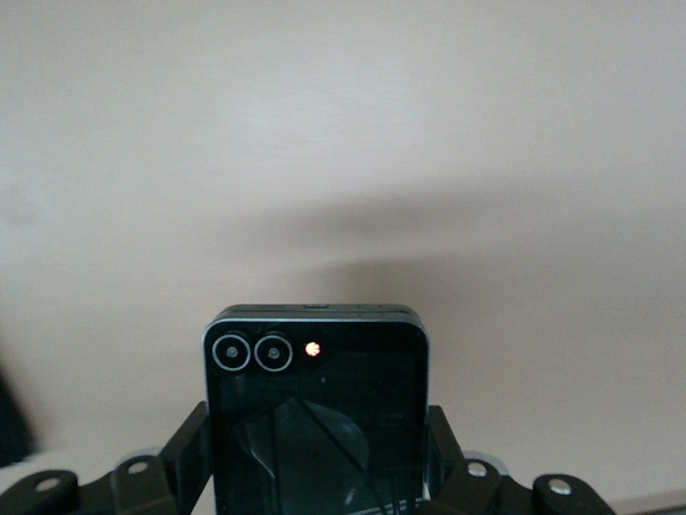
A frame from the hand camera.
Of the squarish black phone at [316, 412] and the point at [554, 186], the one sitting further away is the point at [554, 186].
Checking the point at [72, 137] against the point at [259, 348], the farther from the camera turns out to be the point at [72, 137].
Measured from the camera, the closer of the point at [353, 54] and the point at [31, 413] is the point at [353, 54].
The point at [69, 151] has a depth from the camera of 28.3 cm.
